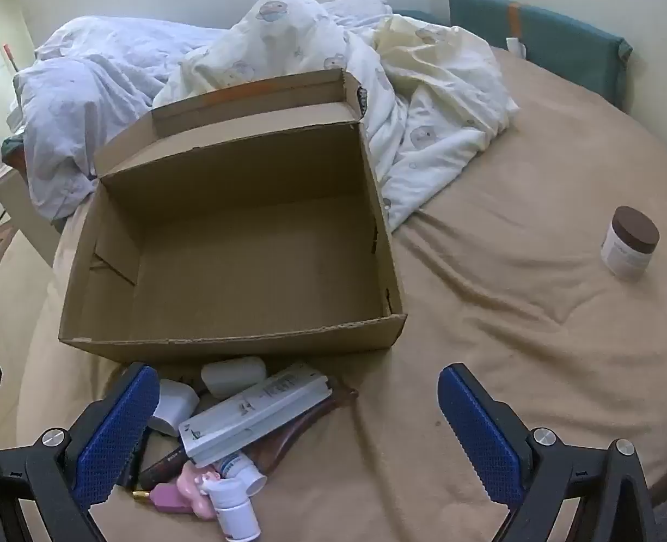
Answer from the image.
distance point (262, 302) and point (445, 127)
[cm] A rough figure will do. 36
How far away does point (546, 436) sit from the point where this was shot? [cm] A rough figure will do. 7
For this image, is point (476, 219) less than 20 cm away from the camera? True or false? false
